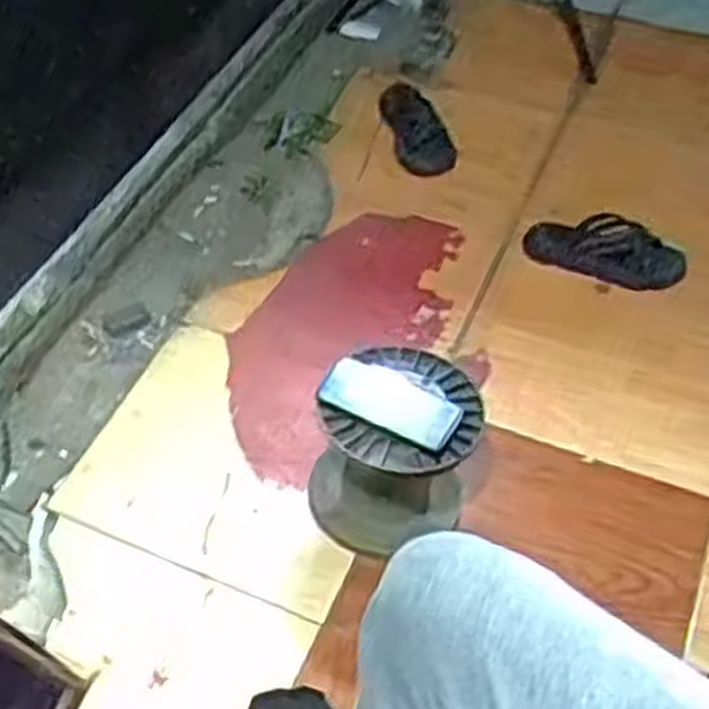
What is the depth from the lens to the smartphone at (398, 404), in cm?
123.9
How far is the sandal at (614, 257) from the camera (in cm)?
163.9
